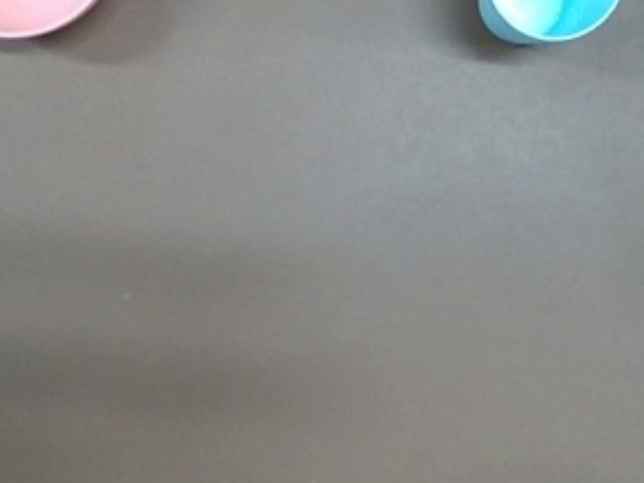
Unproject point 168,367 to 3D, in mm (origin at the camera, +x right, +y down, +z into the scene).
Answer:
(-102, 84, 561)

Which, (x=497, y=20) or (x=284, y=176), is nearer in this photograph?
(x=497, y=20)

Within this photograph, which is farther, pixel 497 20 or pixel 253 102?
pixel 253 102

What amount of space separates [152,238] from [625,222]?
306 mm

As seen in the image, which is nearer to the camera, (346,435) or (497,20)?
(497,20)

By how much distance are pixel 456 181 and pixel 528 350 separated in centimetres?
12.1

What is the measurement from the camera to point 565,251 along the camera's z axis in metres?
0.55

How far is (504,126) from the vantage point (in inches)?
21.49

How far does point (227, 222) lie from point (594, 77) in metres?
0.25

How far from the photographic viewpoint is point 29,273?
0.56m

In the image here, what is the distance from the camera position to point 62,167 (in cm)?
55.0

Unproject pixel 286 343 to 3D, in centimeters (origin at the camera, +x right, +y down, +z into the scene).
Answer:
(-2.3, 6.7, 55.9)

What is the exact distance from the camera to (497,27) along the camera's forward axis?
20.33 inches

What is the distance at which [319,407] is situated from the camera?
56.3 cm

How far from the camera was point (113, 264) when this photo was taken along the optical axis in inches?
21.85

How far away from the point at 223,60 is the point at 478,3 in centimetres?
16.5

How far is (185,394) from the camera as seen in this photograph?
56.2 centimetres

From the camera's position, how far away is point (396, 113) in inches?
21.48

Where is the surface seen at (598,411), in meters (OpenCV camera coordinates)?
(0.183, 0.113, 0.562)

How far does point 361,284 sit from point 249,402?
0.11 meters

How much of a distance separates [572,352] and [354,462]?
0.16 metres
